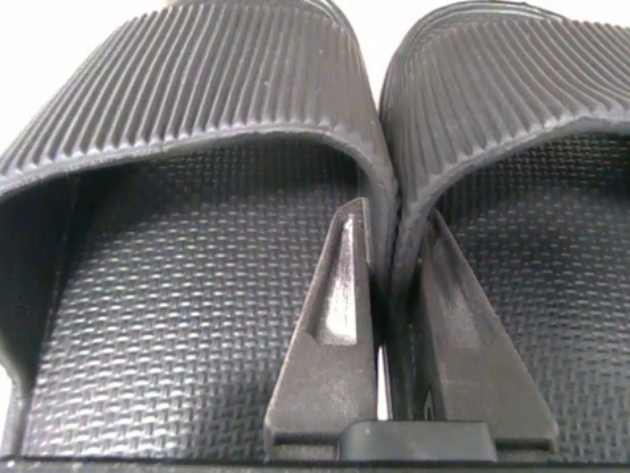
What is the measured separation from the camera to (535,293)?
13.4cm

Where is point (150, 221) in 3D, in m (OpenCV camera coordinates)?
(-0.055, -0.005, 0.151)

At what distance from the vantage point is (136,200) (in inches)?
5.94

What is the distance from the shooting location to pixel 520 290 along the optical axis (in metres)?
0.135

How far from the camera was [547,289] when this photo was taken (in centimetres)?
13.6

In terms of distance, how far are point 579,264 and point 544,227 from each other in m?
0.017

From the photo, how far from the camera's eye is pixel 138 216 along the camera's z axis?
0.150m

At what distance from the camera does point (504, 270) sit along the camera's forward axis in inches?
5.52

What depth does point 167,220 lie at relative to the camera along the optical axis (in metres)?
0.152

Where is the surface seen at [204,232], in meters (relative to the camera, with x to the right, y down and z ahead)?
(-0.037, -0.001, 0.152)

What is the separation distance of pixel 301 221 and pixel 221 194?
30 millimetres

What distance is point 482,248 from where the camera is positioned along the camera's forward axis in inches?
5.75

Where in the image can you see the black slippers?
(199, 264)
